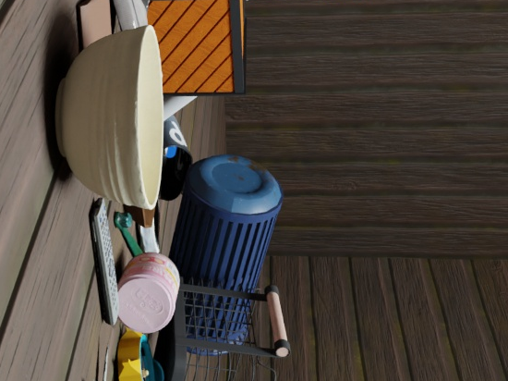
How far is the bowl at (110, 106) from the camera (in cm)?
69.7
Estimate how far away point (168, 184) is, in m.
1.148
